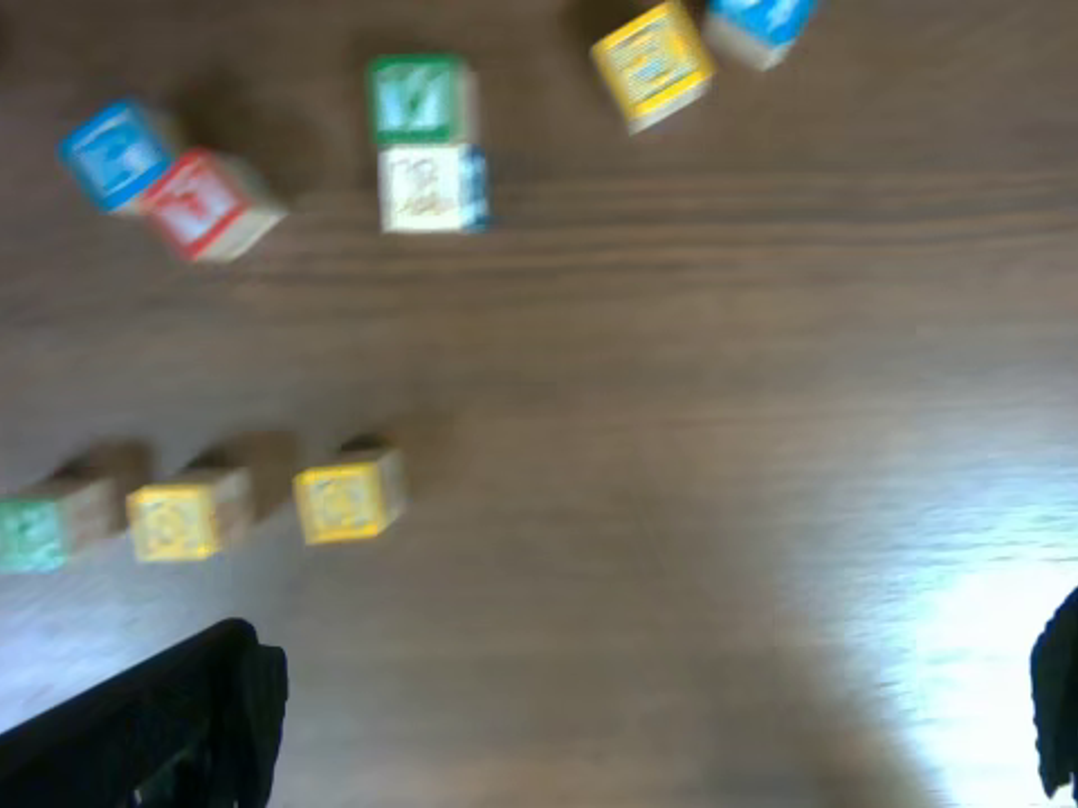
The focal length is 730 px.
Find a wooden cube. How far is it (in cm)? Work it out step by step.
Location: (652, 57)
Endpoints: (611, 87), (699, 43)
Size in the image = √((699 − 611)² + (87 − 43)²) = 98 px
Actual size ≈ 3.6 cm
Distance from the camera = focal length × actual size ÷ size in the image = 730 × 3.6 ÷ 98 = 26.8 cm
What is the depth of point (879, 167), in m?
0.30
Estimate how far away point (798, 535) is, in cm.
32.9
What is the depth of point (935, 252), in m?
0.31
